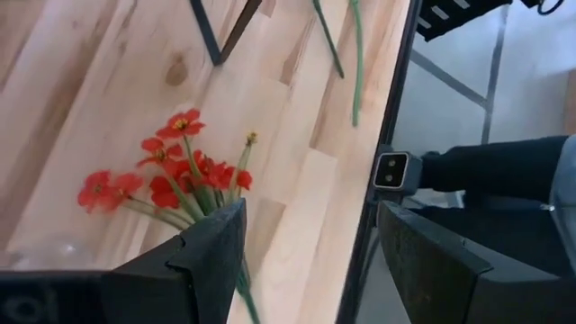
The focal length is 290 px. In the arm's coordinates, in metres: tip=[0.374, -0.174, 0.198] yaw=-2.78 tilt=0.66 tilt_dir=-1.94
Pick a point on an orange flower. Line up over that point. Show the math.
Orange flower: at (183, 125)
Spot straight below the gripper: (208, 207)
Error right in the image ~ -0.033 m
Error up in the image ~ 0.064 m
Image right, in the arm's axes = (cos(yaw), sin(yaw)) = (cos(-2.78), sin(-2.78)) = (-0.935, -0.354)
Image up, in the arm's axes = (-sin(yaw), cos(yaw)) = (0.354, -0.935)
Move = error right * image right + error up * image up = -0.033 * (-0.935, -0.354) + 0.064 * (0.354, -0.935) = (0.054, -0.048) m
Target = tip + move = (0.374, -0.174) + (0.054, -0.048) = (0.428, -0.222) m
Distance to move = sqrt(0.054**2 + (-0.048)**2) = 0.072 m
Lined up already (within 0.02 m)? 0.072 >= 0.02, so no
